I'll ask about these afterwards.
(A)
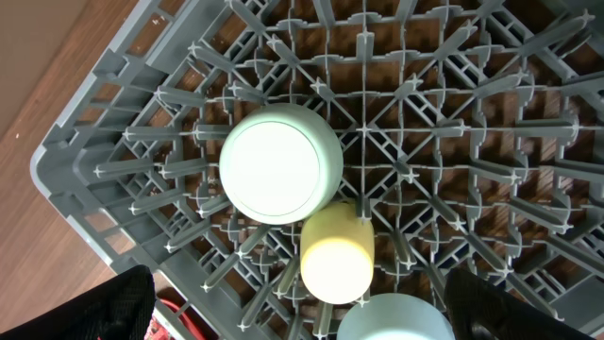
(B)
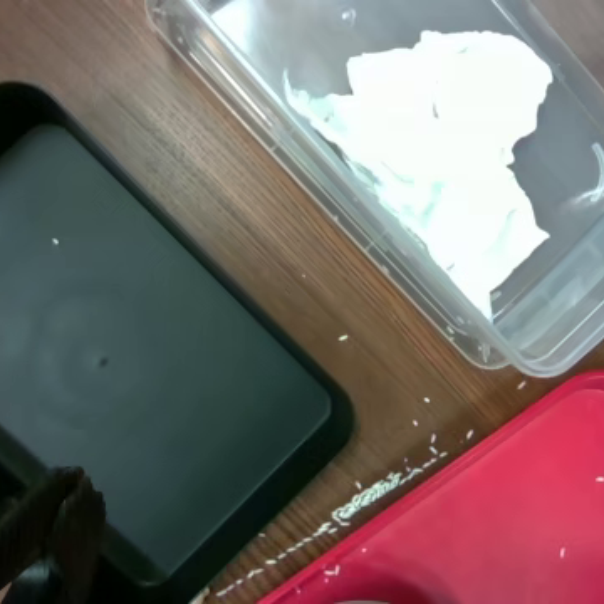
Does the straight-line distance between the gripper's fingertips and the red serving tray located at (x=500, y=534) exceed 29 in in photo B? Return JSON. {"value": false}
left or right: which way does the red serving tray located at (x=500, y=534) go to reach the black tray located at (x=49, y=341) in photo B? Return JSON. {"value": "left"}
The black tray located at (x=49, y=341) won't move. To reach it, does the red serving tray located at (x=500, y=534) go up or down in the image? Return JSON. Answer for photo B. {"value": "up"}
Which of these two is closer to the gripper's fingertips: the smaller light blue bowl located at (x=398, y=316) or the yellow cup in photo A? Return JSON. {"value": "yellow cup"}
